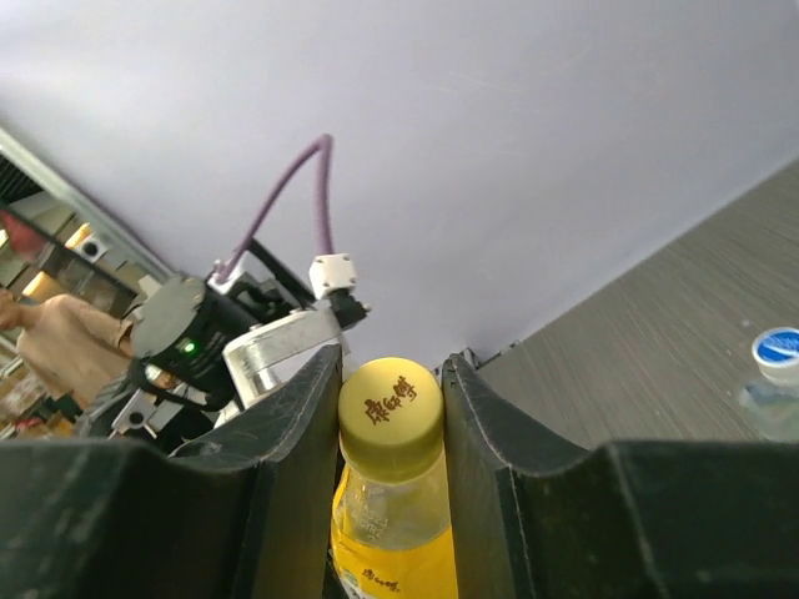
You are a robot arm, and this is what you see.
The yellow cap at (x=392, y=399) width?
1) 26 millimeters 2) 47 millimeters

1

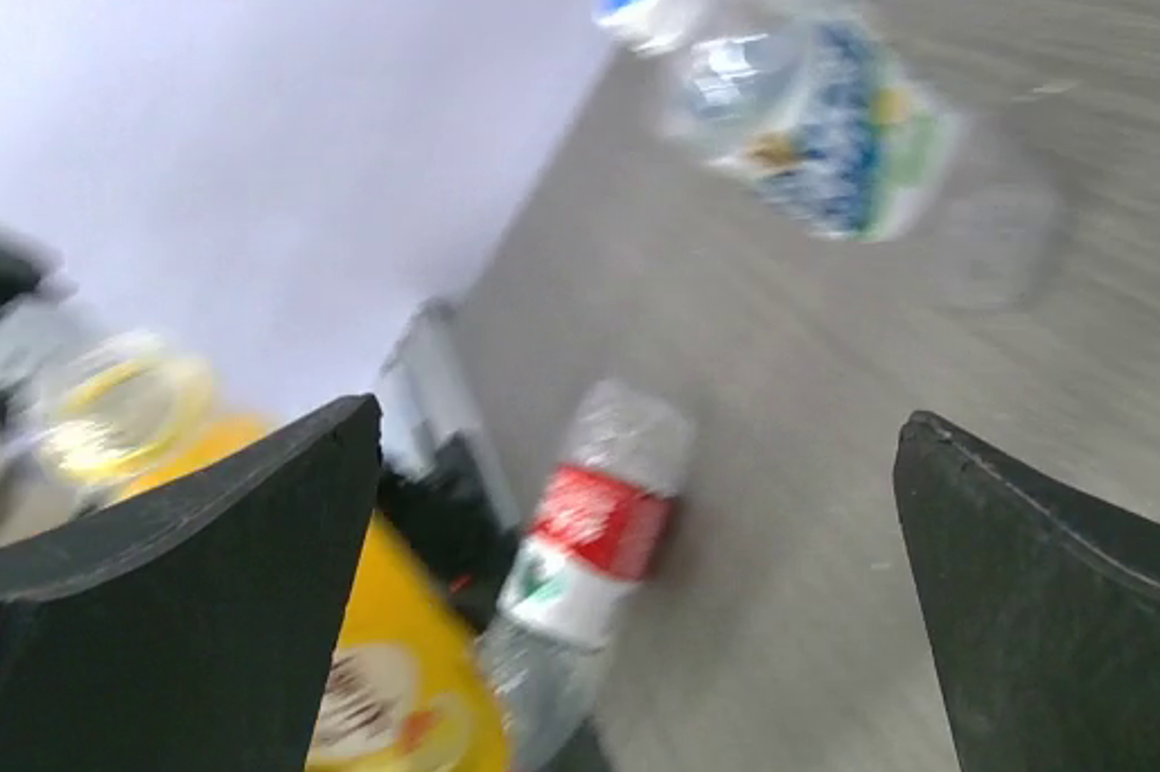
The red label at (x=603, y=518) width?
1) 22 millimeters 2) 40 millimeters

2

